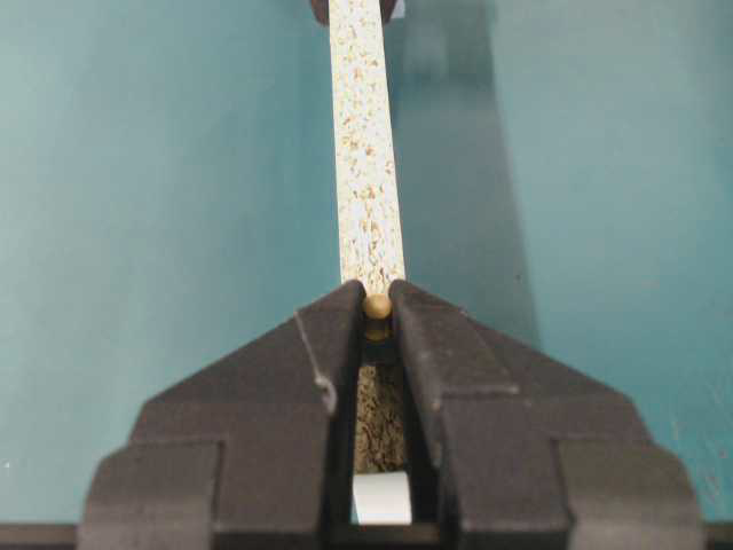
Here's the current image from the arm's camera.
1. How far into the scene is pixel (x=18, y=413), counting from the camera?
Around 22.1 cm
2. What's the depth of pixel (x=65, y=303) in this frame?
Around 23.3 cm
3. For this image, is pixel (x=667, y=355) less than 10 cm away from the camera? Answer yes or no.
No
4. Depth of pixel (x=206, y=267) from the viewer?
Around 23.1 cm
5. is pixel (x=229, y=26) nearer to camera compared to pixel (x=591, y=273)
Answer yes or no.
No
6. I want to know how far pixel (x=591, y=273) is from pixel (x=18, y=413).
Around 17.3 cm
